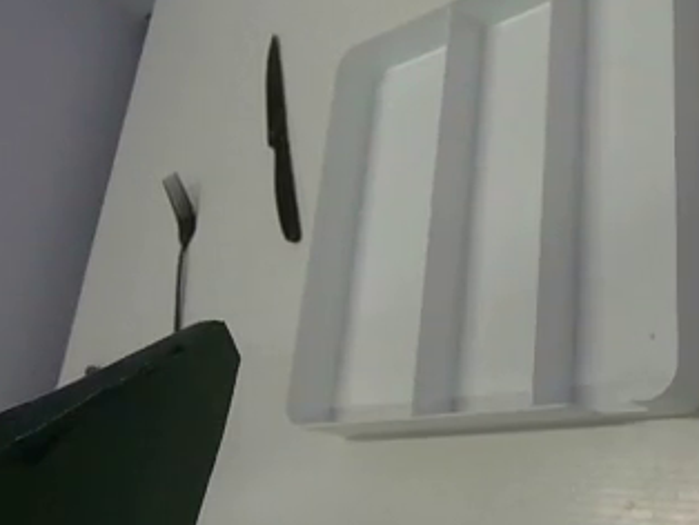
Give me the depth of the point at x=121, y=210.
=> 880 mm
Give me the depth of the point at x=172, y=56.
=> 906 mm
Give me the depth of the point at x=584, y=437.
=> 418 mm
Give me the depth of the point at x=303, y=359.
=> 555 mm
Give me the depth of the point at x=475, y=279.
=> 502 mm
